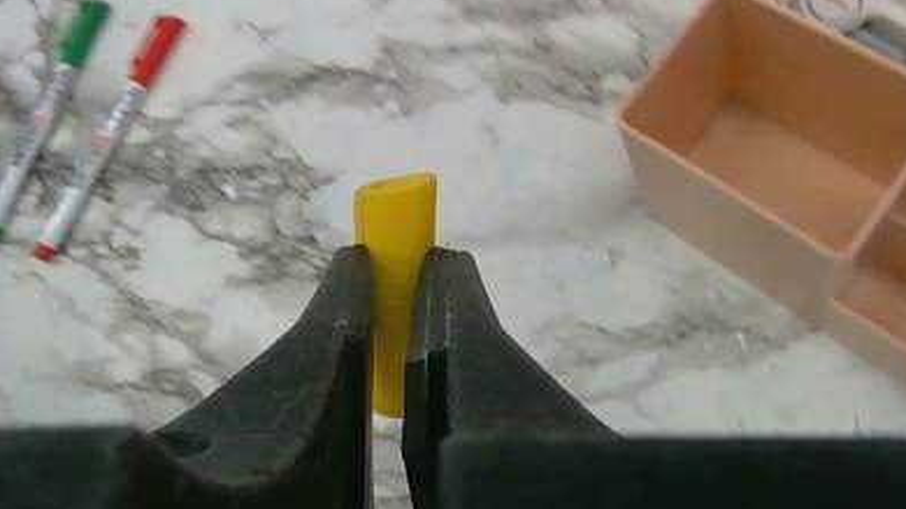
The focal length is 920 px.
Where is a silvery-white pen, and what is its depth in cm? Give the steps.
Pixel: (168, 31)
Edge pixels: (44, 259), (172, 17)
Span in pixels = √((172 − 44)² + (259 − 17)²) = 274 px
True span ≈ 13.8 cm
Depth = focal length × true span / span in pixels = 920 × 13.8 / 274 = 46.3 cm
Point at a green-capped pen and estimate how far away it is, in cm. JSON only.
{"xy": [54, 101], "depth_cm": 48.4}
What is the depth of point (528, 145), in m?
0.40
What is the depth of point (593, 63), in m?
0.41
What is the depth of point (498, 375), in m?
0.09
